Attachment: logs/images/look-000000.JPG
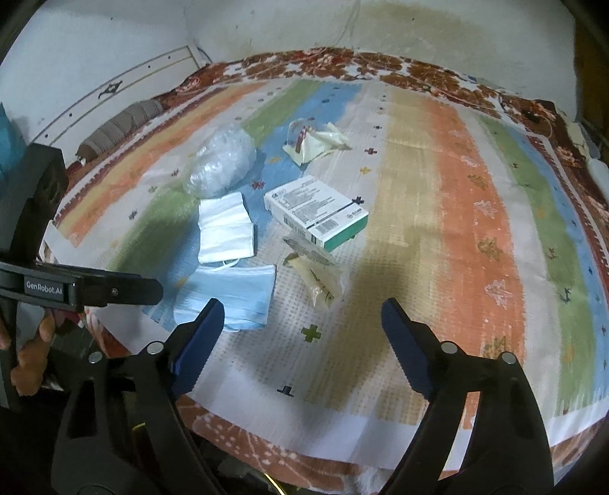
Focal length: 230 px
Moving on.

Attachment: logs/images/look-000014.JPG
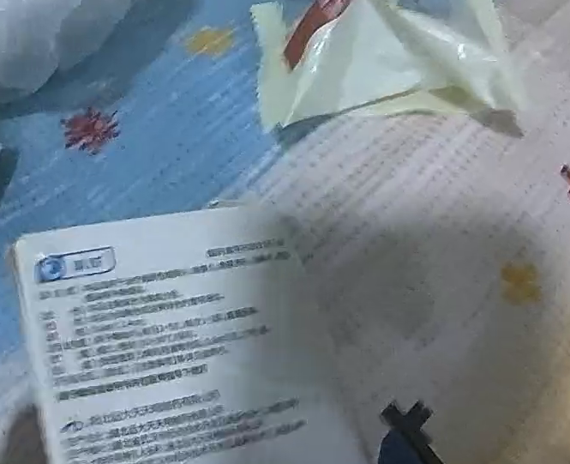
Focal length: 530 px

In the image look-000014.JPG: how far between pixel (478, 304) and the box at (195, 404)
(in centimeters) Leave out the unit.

9

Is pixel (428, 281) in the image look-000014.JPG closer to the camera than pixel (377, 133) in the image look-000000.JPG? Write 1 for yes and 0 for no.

1

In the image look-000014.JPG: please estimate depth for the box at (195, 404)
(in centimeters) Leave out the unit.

11

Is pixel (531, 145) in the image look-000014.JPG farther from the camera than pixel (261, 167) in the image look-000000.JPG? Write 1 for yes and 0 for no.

0

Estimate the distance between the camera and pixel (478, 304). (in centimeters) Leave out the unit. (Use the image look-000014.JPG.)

15

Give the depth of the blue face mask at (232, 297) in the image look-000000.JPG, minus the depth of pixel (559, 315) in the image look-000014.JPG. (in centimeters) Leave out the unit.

3

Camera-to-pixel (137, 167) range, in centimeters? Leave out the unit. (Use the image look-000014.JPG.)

17

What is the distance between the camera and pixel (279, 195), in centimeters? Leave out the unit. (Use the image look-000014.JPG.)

17

